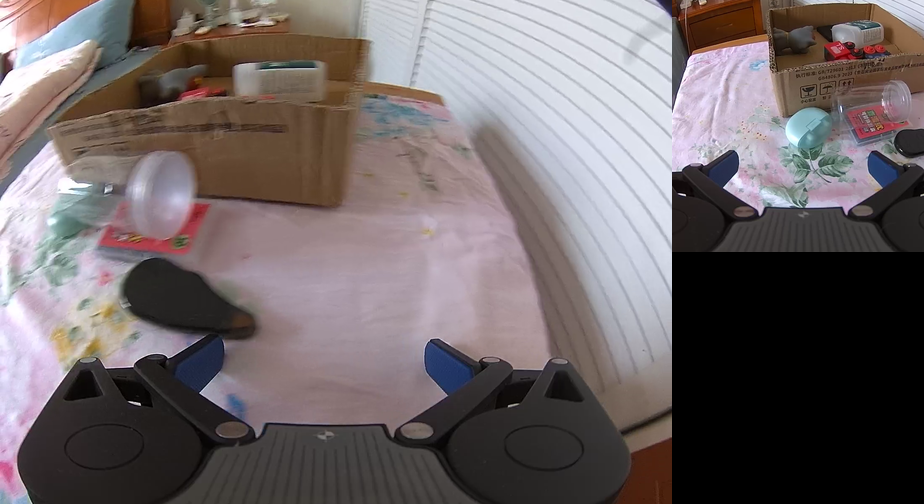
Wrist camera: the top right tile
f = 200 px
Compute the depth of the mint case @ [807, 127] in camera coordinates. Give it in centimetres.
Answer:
Looks like 23.0 centimetres.
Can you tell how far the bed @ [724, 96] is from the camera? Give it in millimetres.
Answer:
I'd say 304 millimetres.
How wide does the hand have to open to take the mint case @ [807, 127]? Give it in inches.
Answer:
I'd put it at 2.0 inches.
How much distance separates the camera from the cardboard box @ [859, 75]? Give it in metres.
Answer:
0.241 metres.
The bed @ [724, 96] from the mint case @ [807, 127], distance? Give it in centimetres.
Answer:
About 15.5 centimetres, straight-line.
